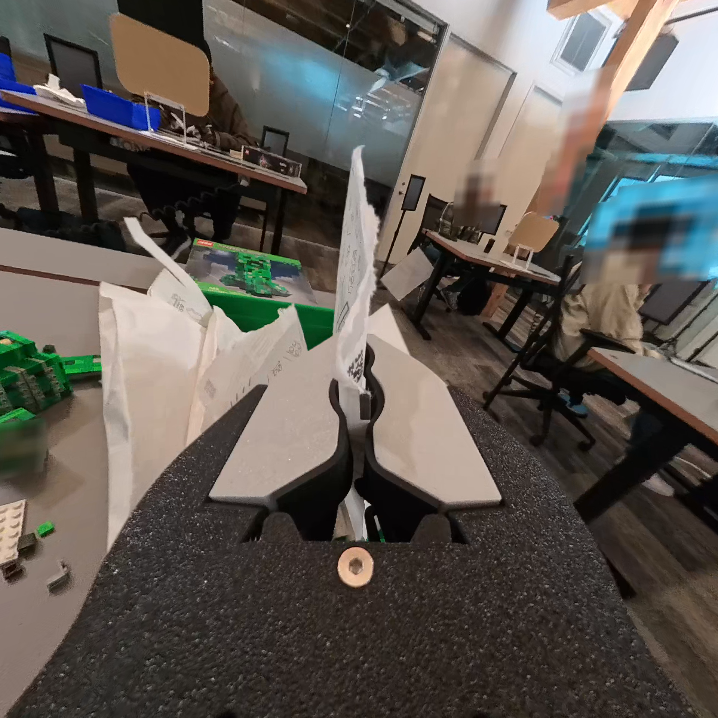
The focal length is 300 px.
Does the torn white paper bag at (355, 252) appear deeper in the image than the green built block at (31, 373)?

no

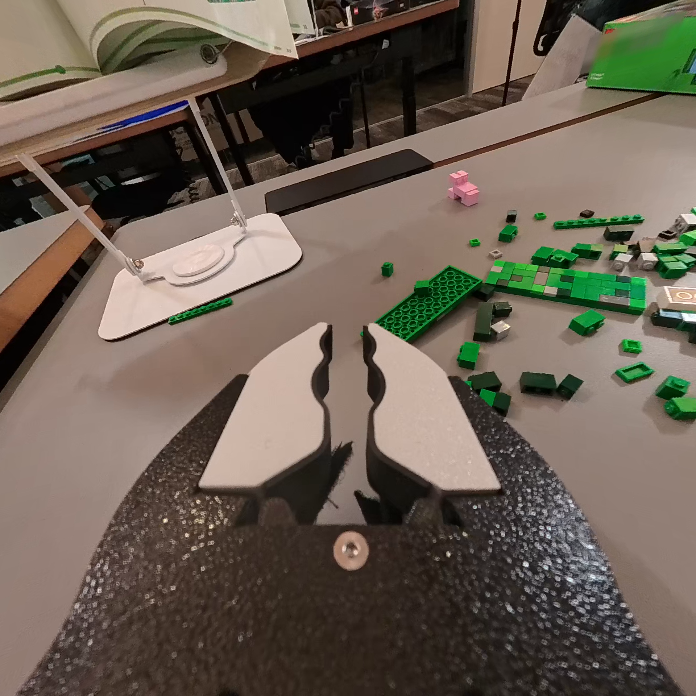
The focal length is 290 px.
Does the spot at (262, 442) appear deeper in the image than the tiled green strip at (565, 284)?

no

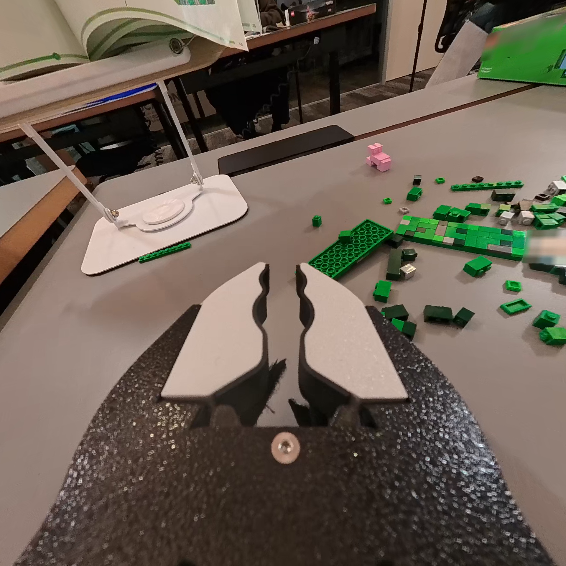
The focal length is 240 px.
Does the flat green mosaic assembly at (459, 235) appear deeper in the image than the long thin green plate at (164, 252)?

no

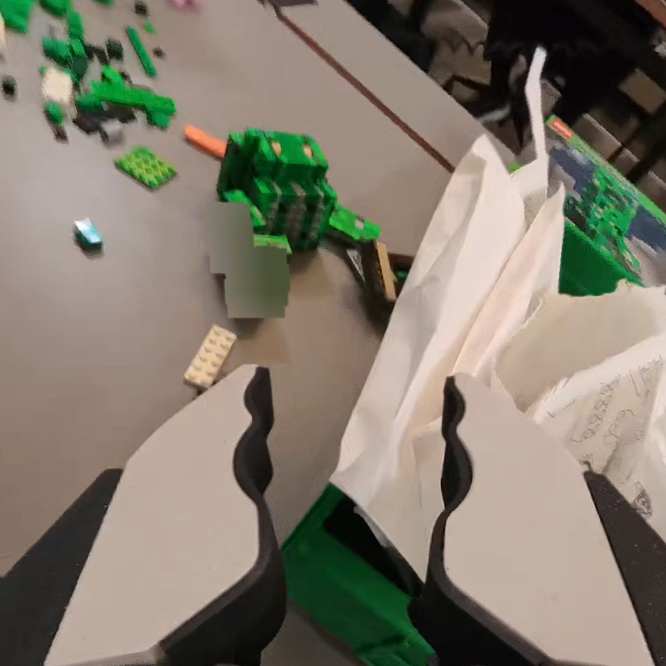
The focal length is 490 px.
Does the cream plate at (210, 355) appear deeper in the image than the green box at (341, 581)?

yes

